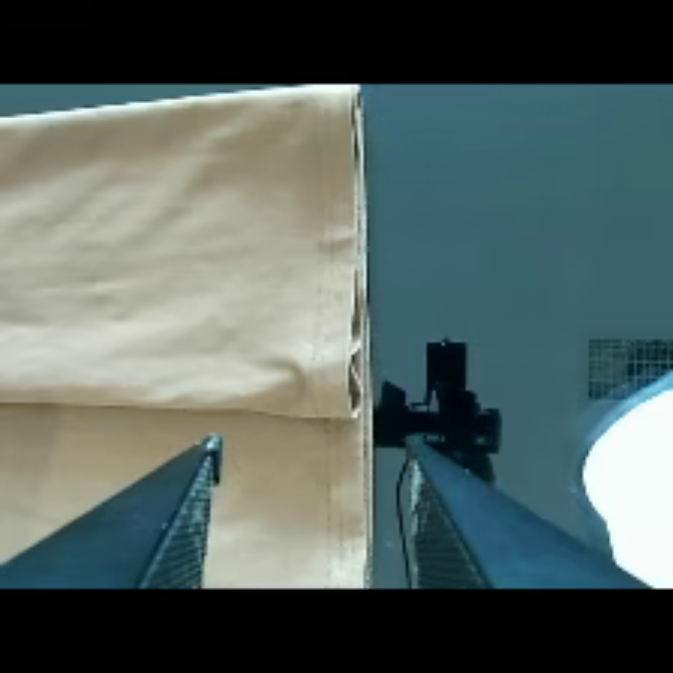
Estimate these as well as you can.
<question>Distance of the spot at column 341, row 124 from the lens? (in centimetres)</question>
<answer>It's roughly 39.6 centimetres from the lens.</answer>
<question>Checking: how far is the spot at column 398, row 464 from my camera right now? (in centimetres)</question>
<answer>The depth is 39.0 centimetres.</answer>
<question>Could you estimate how far the spot at column 88, row 566 is from the camera? (in centimetres)</question>
<answer>The spot at column 88, row 566 sits about 10.3 centimetres away.</answer>
<question>depth of the spot at column 298, row 328
(in centimetres)</question>
<answer>Around 38.8 centimetres.</answer>
<question>the camera and the spot at column 172, row 241 more than 17 centimetres apart?</question>
<answer>Yep.</answer>
